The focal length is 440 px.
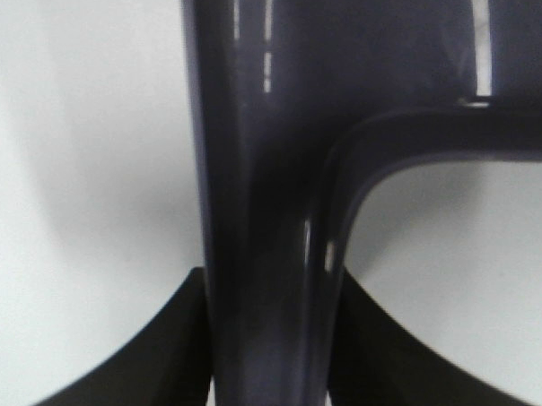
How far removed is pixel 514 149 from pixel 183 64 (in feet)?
0.284

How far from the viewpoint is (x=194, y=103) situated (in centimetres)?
11.0

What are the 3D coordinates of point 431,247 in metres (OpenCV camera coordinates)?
(0.045, 0.013, 0.127)

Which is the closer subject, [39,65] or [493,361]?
[39,65]

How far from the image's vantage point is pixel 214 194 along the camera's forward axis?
4.77 inches

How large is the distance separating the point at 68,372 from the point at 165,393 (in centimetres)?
11.8

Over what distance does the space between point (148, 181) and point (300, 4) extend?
0.060 meters

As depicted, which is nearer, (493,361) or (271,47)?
(271,47)

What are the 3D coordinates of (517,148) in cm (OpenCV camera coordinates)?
(6.3, -1.4, 11.5)

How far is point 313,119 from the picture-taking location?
0.112 m

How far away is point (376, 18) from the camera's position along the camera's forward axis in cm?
9.8

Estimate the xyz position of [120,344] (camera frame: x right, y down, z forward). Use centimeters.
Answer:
(-5.1, 4.8, 15.3)

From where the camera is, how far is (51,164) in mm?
121

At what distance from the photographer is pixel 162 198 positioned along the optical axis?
12.3 cm

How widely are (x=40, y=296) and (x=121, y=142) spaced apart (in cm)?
6.6

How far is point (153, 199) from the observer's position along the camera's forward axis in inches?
4.86

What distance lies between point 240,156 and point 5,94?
6.1 cm

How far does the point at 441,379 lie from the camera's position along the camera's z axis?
7.1 cm

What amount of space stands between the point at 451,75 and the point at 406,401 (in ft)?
0.250

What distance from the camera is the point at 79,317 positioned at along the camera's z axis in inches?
5.87
